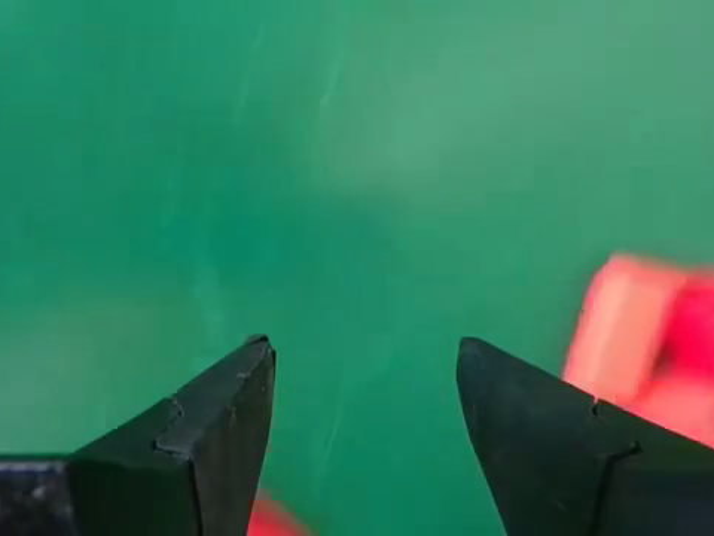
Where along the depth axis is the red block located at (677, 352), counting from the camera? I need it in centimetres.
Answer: 22.1cm
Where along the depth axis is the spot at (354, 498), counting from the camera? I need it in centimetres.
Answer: 21.3cm
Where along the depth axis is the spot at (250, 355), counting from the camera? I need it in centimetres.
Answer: 9.3cm
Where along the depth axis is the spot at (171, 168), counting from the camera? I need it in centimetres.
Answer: 16.4cm
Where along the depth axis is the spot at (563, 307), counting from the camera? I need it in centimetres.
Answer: 22.4cm
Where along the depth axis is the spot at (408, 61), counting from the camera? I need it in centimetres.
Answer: 18.0cm
